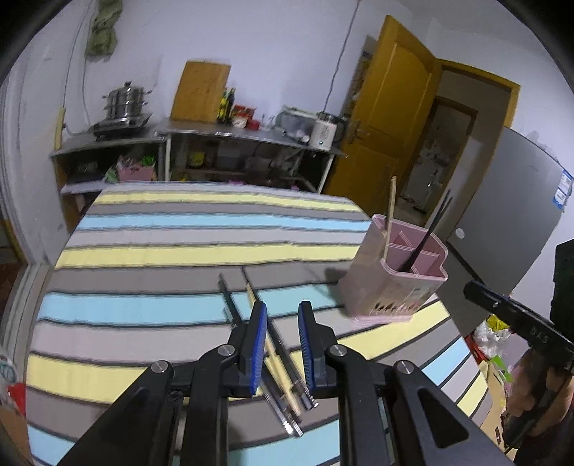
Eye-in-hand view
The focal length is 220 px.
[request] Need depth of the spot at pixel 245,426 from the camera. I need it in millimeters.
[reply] about 173 mm
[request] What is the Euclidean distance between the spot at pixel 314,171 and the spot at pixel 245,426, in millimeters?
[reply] about 1656 mm
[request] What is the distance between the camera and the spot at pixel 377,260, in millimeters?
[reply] about 282 mm
